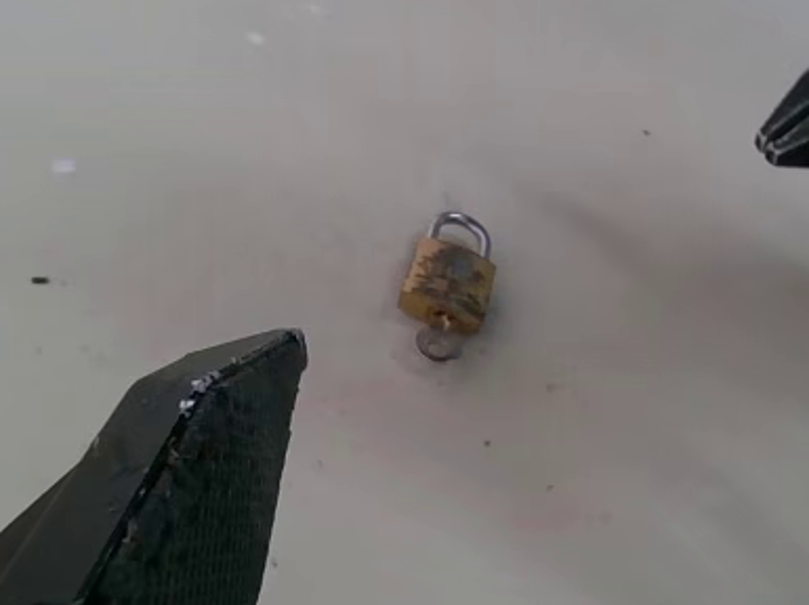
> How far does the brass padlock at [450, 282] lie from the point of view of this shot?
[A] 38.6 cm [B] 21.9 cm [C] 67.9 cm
B
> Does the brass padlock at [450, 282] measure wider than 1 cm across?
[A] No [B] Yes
B
